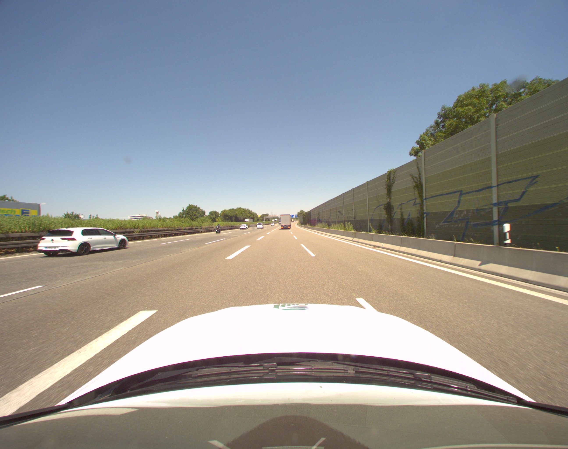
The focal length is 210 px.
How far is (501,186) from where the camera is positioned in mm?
8021

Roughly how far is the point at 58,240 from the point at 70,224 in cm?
643

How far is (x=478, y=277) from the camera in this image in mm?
5886

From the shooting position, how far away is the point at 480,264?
6791mm

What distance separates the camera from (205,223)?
42.5 m

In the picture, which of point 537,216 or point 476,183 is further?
point 476,183

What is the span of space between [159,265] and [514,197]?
13.2 meters

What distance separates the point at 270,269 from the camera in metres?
7.07

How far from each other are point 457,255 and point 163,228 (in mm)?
28106

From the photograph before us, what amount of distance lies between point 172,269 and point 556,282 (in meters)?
10.5

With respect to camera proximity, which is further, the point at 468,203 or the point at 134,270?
the point at 468,203

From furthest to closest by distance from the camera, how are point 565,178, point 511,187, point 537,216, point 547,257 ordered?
point 511,187, point 537,216, point 565,178, point 547,257

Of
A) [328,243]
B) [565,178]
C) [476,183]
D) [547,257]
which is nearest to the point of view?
[547,257]

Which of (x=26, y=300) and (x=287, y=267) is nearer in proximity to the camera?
(x=26, y=300)

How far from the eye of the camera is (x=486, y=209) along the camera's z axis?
8670 mm

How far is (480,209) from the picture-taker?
8896mm

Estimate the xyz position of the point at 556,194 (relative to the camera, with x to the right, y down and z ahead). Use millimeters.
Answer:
(8130, -863, 6433)

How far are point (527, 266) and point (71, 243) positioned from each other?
1757 centimetres

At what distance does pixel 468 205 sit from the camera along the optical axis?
9.48 m

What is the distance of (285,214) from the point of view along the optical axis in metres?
56.0

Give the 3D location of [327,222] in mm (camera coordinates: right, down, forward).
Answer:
(7228, -152, 39379)

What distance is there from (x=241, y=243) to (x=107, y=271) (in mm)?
10923

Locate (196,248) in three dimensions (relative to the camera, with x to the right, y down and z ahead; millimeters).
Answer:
(-5955, 1634, 13791)
